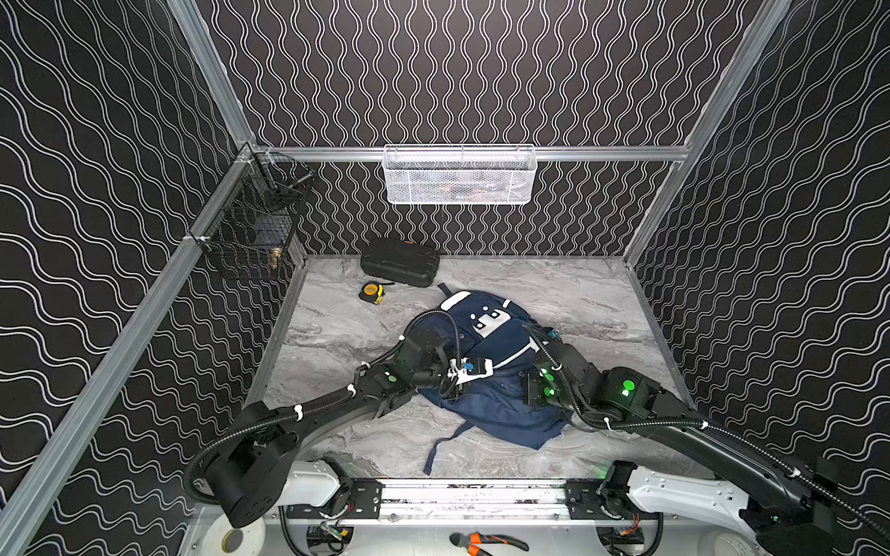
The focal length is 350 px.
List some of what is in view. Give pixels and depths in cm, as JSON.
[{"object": "black zippered case", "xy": [416, 263], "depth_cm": 112.6}, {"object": "aluminium base rail", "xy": [588, 500], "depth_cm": 75.3}, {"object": "yellow black tape measure", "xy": [373, 292], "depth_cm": 108.9}]
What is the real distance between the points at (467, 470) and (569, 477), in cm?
23.5
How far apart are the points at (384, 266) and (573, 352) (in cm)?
73.5
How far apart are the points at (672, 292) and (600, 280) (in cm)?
21.0
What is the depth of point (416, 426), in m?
0.87
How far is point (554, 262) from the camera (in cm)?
121.5
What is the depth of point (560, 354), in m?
0.53
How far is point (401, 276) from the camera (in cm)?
110.6
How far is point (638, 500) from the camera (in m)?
0.62
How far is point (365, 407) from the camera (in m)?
0.56
